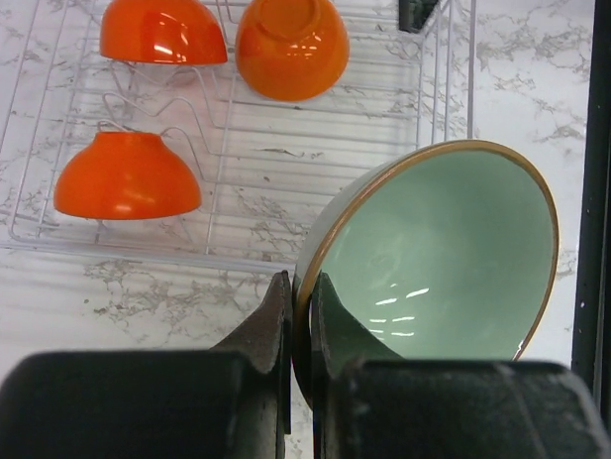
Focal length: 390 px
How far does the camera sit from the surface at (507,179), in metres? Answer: 0.151
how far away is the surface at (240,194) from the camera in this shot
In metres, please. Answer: 0.399
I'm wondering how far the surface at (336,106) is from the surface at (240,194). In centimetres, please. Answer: 13.8
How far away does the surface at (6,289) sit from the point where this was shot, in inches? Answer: 15.5
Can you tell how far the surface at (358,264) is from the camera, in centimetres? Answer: 17.3
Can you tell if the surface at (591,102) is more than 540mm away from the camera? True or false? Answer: False.
